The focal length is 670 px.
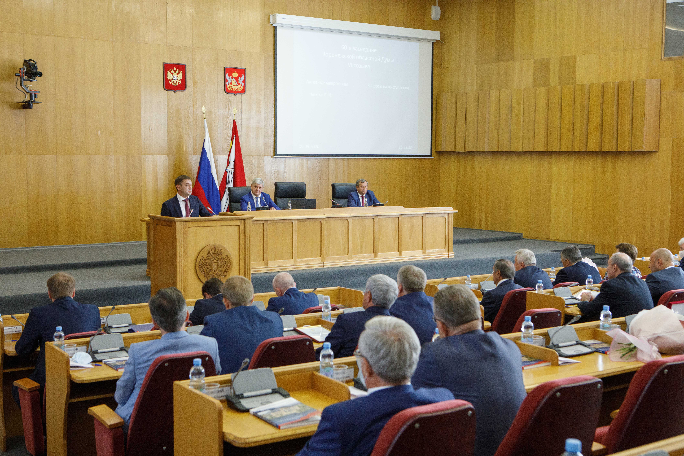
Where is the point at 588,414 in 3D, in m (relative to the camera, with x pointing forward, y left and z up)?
(2.24, -0.83, -0.63)

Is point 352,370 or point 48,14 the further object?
point 48,14

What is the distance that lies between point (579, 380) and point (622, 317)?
2.31 m

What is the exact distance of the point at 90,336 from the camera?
380 centimetres

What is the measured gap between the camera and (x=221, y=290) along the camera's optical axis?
3.94m

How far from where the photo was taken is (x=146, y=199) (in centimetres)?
971

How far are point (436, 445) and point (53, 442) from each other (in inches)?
97.7

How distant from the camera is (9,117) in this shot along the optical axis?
864 cm

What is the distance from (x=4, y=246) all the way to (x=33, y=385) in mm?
5822

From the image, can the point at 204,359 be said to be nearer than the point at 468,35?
Yes

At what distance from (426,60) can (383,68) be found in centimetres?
103

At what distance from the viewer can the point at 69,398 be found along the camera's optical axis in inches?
135

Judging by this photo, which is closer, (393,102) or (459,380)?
(459,380)

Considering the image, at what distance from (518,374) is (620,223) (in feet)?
27.6

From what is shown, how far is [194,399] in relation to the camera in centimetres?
244

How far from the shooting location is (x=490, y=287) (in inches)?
231

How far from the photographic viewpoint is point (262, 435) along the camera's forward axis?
7.44ft

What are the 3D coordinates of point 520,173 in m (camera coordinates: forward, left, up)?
(11.26, -3.03, 0.92)

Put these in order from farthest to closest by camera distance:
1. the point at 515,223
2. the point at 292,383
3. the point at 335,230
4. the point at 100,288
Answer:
the point at 515,223 → the point at 335,230 → the point at 100,288 → the point at 292,383

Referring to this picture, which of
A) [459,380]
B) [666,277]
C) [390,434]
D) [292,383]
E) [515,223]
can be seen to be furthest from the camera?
[515,223]

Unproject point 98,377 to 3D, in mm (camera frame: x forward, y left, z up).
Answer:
(3121, 1142, -702)

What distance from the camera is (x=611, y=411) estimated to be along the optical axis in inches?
150

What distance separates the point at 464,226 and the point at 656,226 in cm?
352
